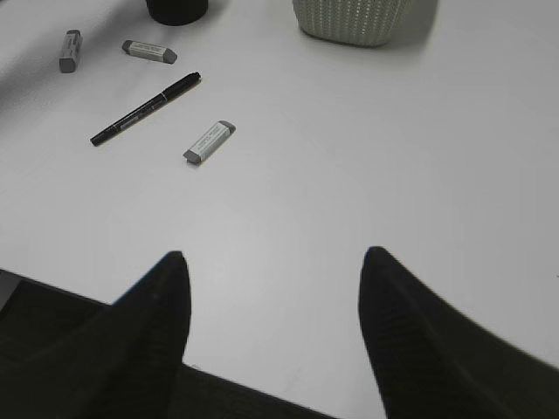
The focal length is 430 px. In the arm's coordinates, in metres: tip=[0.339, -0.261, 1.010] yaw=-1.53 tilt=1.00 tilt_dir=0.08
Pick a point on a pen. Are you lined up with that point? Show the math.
Pen: at (187, 82)
Spot straight below the gripper: (291, 398)
Error right in the picture ~ -0.105 m
Error up in the picture ~ 0.322 m
Picture right, in the arm's axes = (cos(yaw), sin(yaw)) = (cos(-1.53), sin(-1.53)) = (0.041, -0.999)
Picture up, in the arm's axes = (-sin(yaw), cos(yaw)) = (0.999, 0.041)
Move = error right * picture right + error up * picture up = -0.105 * (0.041, -0.999) + 0.322 * (0.999, 0.041) = (0.317, 0.118) m
New position = tip + move = (0.339, -0.261) + (0.317, 0.118) = (0.656, -0.143) m
Length of the move = sqrt(0.317**2 + 0.118**2) = 0.338 m
Lined up (within 0.02 m)? 0.338 >= 0.02, so no
